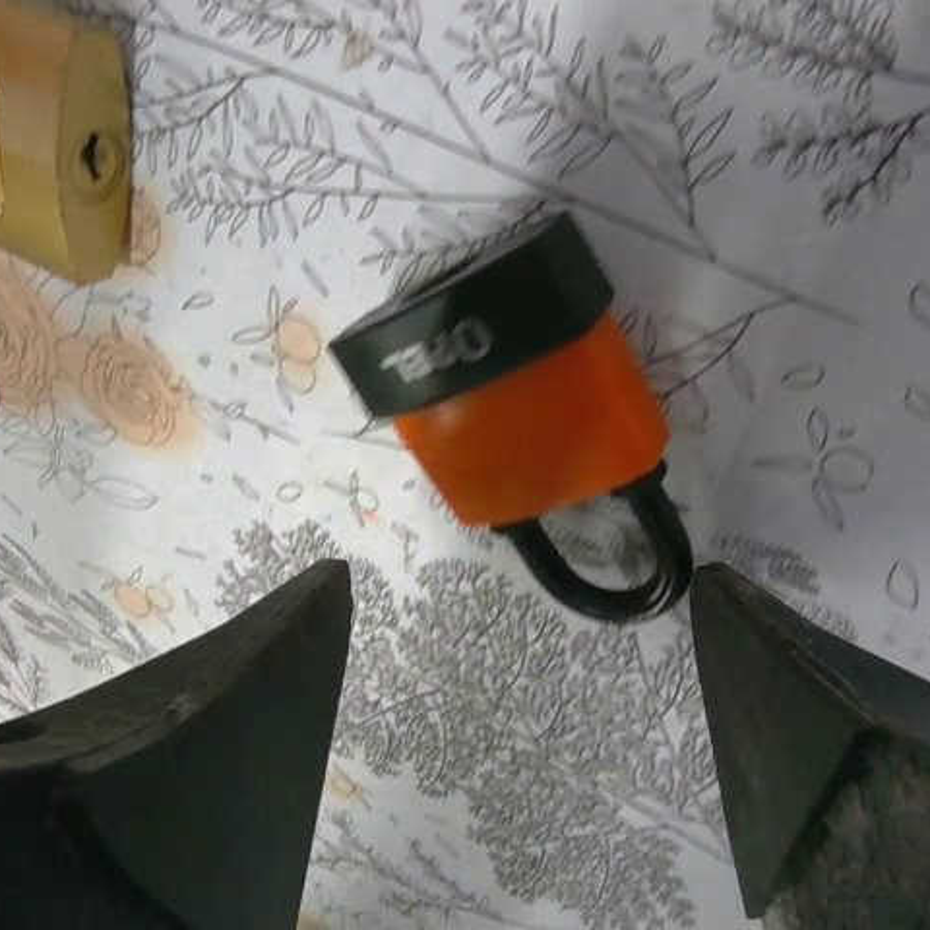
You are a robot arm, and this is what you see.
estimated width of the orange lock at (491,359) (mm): 41
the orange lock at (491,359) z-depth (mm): 126
